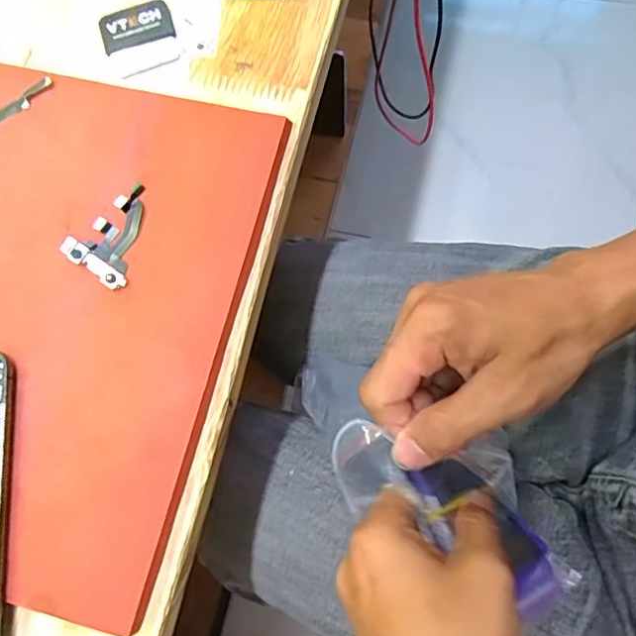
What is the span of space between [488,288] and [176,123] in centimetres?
17.7

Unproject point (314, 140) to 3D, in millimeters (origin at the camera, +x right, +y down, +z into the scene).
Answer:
(-6, -311, 970)

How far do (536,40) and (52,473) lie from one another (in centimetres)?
122.2

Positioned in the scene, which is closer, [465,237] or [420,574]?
[420,574]

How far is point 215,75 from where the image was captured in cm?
30.2

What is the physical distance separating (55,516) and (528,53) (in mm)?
1220

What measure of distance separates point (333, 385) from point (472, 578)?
0.170m

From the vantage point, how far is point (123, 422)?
0.245m

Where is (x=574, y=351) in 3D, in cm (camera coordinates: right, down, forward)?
(11.1, 1.4, 23.9)

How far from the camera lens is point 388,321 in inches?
15.20

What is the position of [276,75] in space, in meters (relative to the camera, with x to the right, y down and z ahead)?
(-0.022, -0.130, 0.298)

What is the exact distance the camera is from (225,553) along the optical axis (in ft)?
1.253

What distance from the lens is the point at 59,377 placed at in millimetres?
253

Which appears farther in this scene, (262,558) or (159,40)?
(262,558)

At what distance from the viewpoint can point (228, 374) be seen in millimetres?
258

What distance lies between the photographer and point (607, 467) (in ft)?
1.189

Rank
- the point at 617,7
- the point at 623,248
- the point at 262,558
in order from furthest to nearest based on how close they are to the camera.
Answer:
the point at 617,7 → the point at 262,558 → the point at 623,248

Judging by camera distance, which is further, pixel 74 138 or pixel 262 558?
pixel 262 558

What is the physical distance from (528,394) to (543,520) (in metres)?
0.199

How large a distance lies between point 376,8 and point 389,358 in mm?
954

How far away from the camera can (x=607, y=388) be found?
14.44 inches

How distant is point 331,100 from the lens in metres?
0.941

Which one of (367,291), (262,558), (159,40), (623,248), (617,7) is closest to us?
(623,248)
